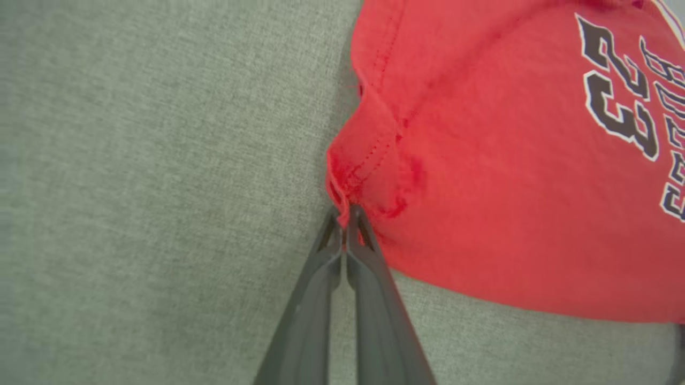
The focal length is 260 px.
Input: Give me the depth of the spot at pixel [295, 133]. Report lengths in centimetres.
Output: I'd say 9.6 centimetres.
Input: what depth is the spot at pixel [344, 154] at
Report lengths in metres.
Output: That's 0.097 metres.
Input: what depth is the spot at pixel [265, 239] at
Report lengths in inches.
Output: About 3.6 inches from the camera.
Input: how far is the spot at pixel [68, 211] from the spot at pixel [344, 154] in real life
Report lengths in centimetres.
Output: Approximately 9.0 centimetres.
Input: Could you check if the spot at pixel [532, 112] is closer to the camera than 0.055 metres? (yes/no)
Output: no
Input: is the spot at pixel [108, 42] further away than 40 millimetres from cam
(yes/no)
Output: yes
